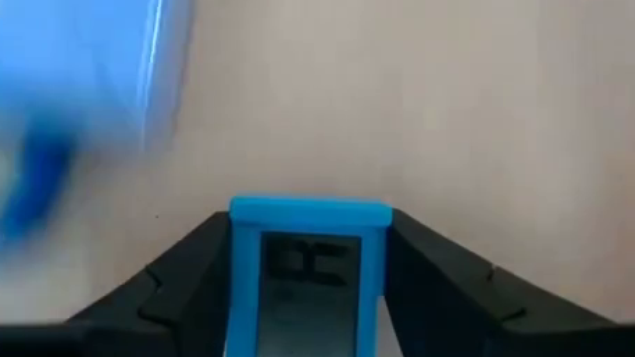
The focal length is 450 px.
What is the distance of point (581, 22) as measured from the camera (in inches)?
5.62

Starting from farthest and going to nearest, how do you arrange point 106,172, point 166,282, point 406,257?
1. point 106,172
2. point 406,257
3. point 166,282

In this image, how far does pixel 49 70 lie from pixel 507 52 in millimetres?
130

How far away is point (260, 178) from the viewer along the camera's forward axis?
133mm

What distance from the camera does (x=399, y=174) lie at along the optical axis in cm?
13.6

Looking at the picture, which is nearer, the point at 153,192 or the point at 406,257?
the point at 406,257

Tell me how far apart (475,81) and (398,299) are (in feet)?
0.251

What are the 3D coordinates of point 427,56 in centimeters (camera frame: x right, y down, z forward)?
(3.3, -3.7, 13.8)

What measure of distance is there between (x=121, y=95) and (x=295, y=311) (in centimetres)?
6.6

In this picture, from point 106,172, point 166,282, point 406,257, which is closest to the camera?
point 166,282

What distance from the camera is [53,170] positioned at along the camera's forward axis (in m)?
0.120

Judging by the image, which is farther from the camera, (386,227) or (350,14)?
(350,14)

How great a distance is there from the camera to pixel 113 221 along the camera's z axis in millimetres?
129

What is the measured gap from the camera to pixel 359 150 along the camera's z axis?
13.6 cm

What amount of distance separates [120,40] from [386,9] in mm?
79

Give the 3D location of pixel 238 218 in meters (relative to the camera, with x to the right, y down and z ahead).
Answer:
(-0.017, 0.008, 0.095)

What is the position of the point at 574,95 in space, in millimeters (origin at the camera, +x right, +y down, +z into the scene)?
(76, -25, 142)

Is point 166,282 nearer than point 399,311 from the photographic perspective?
Yes

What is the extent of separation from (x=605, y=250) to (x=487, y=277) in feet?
0.285

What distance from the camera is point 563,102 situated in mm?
141

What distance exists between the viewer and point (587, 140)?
142 millimetres

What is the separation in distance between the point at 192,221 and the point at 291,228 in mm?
47

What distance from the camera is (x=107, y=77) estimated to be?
0.106 m
